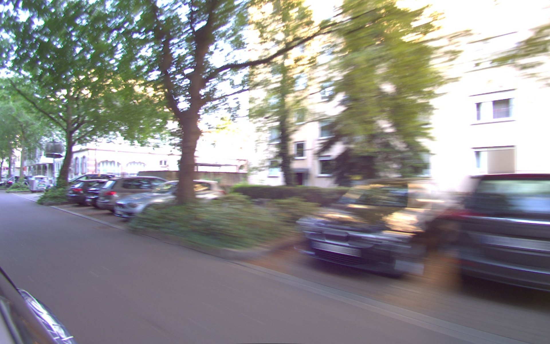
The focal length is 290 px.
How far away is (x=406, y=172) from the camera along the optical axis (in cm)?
1291

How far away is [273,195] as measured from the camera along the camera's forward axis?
14143mm

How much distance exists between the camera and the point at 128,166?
118 feet

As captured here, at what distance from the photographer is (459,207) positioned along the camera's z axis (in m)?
3.84

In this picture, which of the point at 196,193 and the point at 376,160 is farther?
the point at 376,160

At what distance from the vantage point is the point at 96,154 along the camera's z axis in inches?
1295

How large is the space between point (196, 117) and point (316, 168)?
49.4 feet

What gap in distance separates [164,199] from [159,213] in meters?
2.53

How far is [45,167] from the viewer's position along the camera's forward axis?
4889 centimetres

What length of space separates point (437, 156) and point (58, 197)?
21745mm

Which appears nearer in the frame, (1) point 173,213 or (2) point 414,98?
(2) point 414,98

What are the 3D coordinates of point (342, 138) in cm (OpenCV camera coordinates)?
(342, -153, 1367)

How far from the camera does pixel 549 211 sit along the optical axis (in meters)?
3.04

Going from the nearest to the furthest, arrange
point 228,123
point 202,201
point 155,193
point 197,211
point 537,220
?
1. point 537,220
2. point 197,211
3. point 202,201
4. point 155,193
5. point 228,123

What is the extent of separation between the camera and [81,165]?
34010 millimetres

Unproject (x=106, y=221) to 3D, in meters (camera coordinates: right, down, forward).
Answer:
(-6.02, 1.78, 10.44)

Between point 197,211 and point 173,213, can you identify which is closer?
point 197,211

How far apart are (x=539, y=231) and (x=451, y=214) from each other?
0.87 meters

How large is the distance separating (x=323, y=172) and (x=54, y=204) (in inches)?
673

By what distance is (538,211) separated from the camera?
120 inches

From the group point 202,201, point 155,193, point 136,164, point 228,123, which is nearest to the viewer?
point 202,201

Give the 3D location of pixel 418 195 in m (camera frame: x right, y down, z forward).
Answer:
(2.72, 0.44, 5.26)

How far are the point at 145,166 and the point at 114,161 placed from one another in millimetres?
7728
